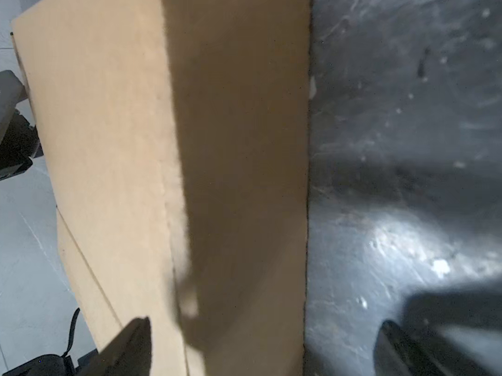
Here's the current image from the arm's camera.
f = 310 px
Operator: Please estimate the fingertips' distance from the cardboard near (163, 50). Answer in a sentence.
Robot: The cardboard is located 8.0 cm from the end effector's fingertips.
